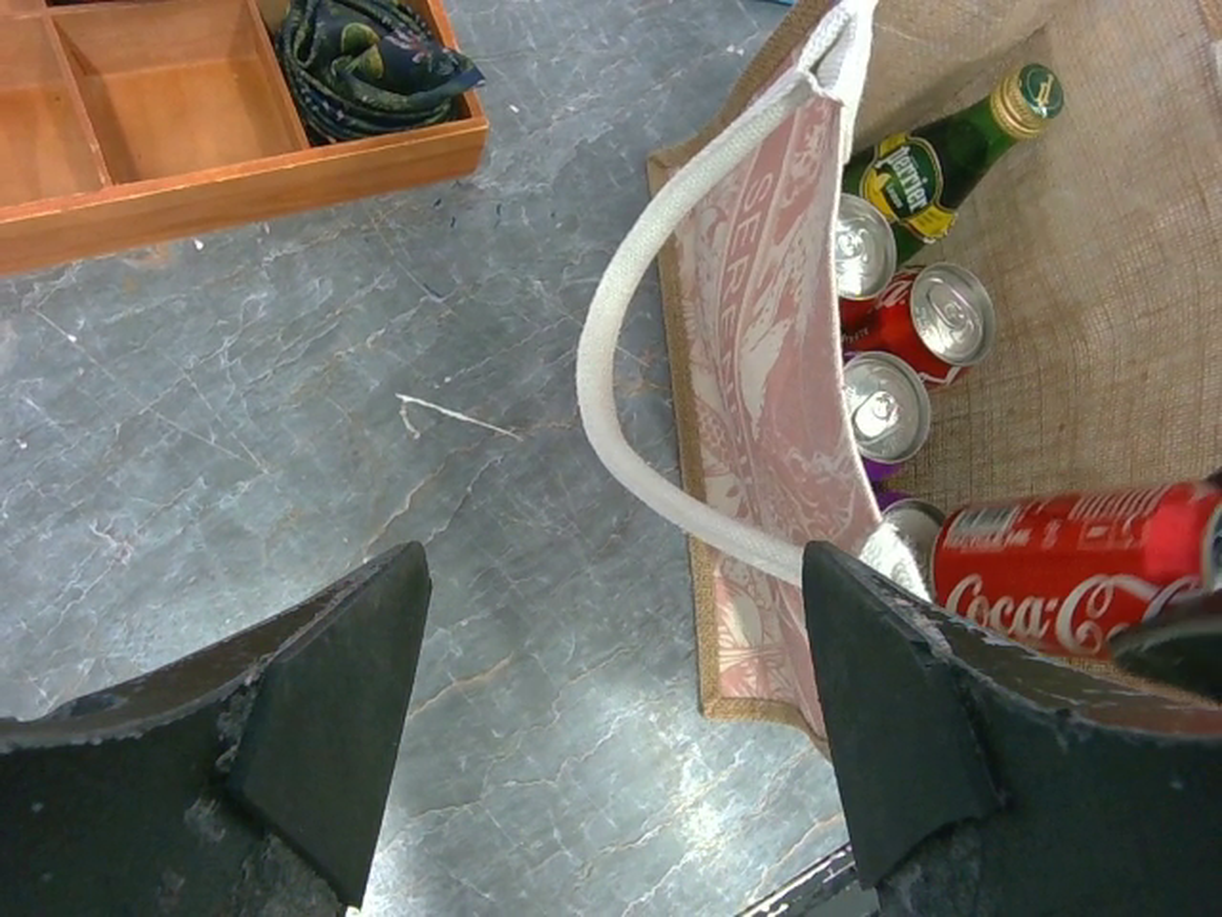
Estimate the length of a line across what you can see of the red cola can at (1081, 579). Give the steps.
True size ≈ 6.2 cm
Endpoints: (1073, 493), (1089, 656)
Size in the image = √((1089 − 1073)² + (656 − 493)²) = 164 px
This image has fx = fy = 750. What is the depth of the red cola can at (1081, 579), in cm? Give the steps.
Distance from the camera = focal length × true size / size in the image = 750 × 6.2 / 164 = 28.4 cm
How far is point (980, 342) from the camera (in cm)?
37.5
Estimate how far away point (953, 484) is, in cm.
42.4
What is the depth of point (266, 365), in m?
0.37
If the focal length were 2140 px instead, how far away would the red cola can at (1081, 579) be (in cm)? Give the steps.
Distance from the camera = focal length × true size / size in the image = 2140 × 6.2 / 164 = 80.9 cm
